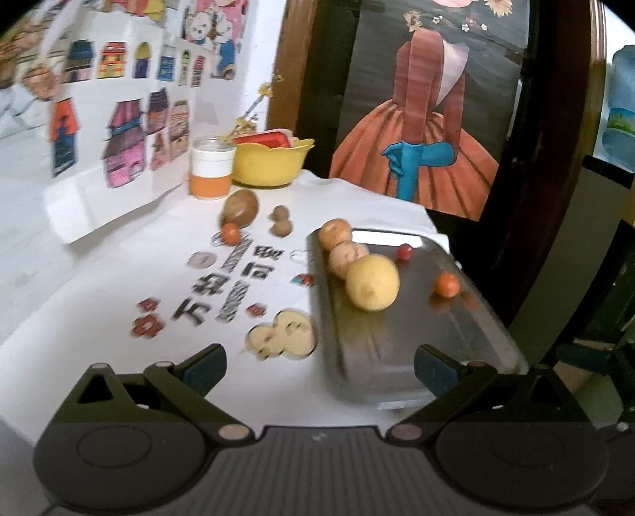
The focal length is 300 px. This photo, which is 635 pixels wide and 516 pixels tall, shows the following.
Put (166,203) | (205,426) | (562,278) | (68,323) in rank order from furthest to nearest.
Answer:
(562,278), (166,203), (68,323), (205,426)

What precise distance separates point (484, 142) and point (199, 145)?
36.14 inches

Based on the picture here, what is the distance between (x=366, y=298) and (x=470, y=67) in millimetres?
954

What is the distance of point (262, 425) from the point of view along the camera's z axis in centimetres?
17.7

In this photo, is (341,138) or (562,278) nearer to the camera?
(562,278)

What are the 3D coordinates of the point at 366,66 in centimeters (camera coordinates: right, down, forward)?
(14.6, -65.9, 75.1)

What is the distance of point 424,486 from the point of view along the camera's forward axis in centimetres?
4.1

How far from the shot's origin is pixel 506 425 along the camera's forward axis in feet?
0.18

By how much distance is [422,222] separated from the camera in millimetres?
597

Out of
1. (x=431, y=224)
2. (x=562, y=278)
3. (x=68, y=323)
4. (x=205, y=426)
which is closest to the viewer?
(x=205, y=426)

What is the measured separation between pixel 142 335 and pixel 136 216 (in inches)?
8.89

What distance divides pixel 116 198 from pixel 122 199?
0.48 inches

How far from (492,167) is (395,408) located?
1.02 meters

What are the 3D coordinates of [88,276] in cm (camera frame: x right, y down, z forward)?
(-26.4, 0.1, 25.9)

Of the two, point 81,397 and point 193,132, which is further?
point 193,132

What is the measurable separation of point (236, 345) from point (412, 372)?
15.4 centimetres

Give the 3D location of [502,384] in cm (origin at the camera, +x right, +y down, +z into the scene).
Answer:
(6.1, 3.6, 8.0)

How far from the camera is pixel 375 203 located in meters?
0.64

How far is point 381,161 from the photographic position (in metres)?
0.92

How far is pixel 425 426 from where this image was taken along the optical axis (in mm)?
61

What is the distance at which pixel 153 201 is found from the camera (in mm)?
399

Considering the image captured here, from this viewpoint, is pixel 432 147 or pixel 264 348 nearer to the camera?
pixel 264 348

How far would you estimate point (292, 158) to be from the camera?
55.7cm
